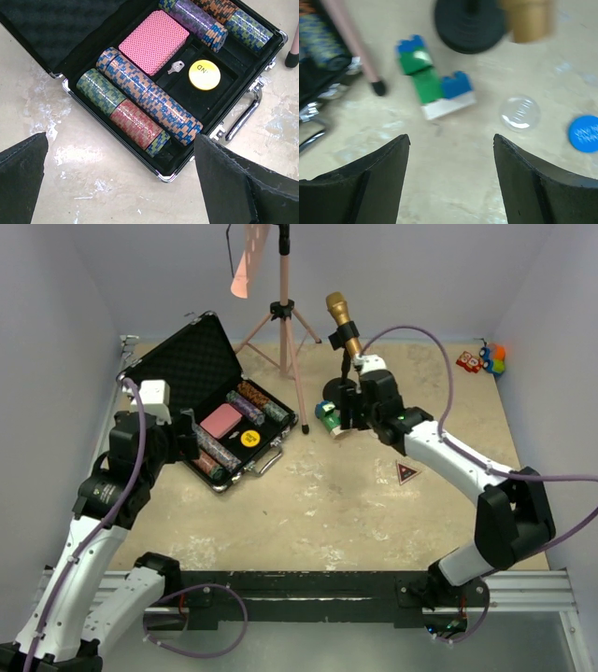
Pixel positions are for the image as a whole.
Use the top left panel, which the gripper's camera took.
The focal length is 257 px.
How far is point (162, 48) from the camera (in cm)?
39.6
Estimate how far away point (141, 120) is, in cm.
34.9
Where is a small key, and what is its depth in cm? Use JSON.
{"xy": [175, 66], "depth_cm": 40.9}
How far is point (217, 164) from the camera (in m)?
0.11
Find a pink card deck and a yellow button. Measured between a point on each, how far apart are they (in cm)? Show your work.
Pink card deck: at (157, 41), depth ≈ 39.9 cm
Yellow button: at (203, 75), depth ≈ 40.2 cm
Difference in the image plane ≈ 9.0 cm
Depth difference = 40.2 - 39.9 = 0.3 cm
Distance = √(difference in the image plane² + depth difference²) = √(9.0² + 0.3²) = 9.0 cm
